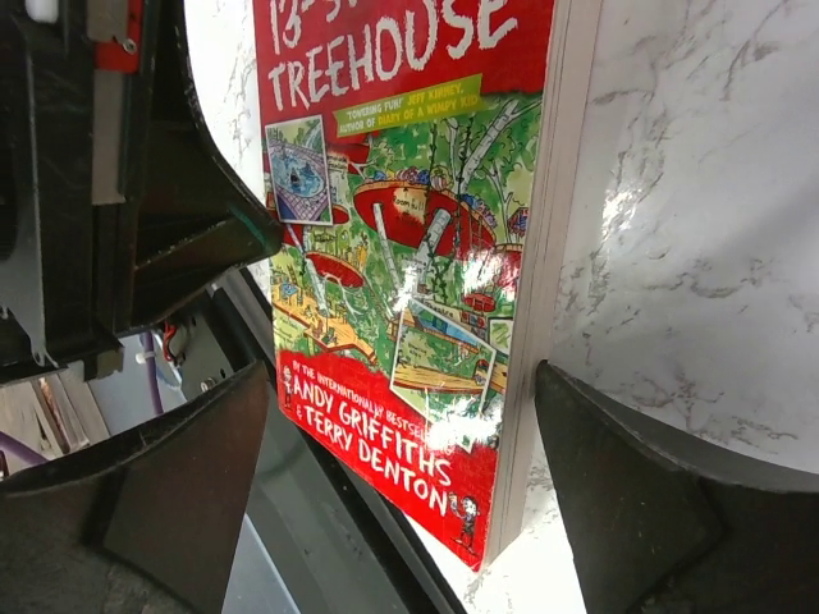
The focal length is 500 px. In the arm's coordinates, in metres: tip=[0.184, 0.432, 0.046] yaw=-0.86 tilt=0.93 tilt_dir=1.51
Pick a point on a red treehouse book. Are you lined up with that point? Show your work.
Red treehouse book: at (402, 102)
Where the gripper would land, going straight down: (431, 365)
Gap right in the picture ≈ -0.009 m
Gap up in the picture ≈ 0.079 m
Picture right, in the arm's axes = (cos(yaw), sin(yaw)) = (cos(-0.86), sin(-0.86)) = (0.652, -0.758)
Picture up, in the arm's axes = (-sin(yaw), cos(yaw)) = (0.758, 0.652)
Move = gap right * picture right + gap up * picture up = -0.009 * (0.652, -0.758) + 0.079 * (0.758, 0.652) = (0.054, 0.058) m
Target = tip + move = (0.184, 0.432) + (0.054, 0.058) = (0.238, 0.490) m
Distance to move = sqrt(0.054^2 + 0.058^2) = 0.079 m
Lined up (within 0.02 m)? 0.079 >= 0.02, so no
